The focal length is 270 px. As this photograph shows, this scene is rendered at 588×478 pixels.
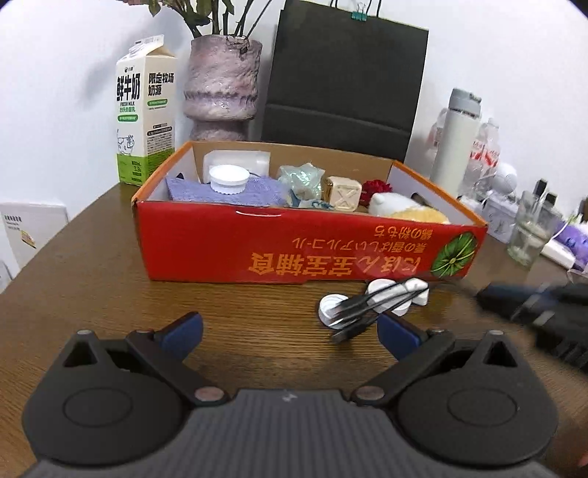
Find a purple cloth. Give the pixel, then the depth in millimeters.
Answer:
(260, 193), 277 millimeters

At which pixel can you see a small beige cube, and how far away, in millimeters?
[344, 193], 356 millimeters

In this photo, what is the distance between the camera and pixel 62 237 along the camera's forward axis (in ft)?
0.763

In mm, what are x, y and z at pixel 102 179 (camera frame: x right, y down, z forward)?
(-474, -165, 559)

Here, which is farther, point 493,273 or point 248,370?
point 493,273

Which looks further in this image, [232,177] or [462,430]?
[232,177]

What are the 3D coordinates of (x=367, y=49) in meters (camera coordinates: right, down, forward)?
(0.124, -0.318, 0.351)

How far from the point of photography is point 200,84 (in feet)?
1.191

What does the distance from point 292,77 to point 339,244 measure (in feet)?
1.033

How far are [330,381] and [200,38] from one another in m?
0.476

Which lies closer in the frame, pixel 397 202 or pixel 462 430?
pixel 462 430

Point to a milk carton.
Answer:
(145, 110)

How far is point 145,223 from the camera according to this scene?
0.171 m

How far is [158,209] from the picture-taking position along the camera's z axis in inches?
6.62

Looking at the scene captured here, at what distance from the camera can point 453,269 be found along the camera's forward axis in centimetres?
25.0

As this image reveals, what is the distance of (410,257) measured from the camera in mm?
227

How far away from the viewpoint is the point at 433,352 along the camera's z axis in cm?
7.6

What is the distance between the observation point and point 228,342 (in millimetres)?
169

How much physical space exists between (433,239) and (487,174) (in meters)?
0.477

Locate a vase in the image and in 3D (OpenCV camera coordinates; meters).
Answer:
[221,88], at (-0.108, -0.242, 0.366)

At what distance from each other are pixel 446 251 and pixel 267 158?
0.779 feet
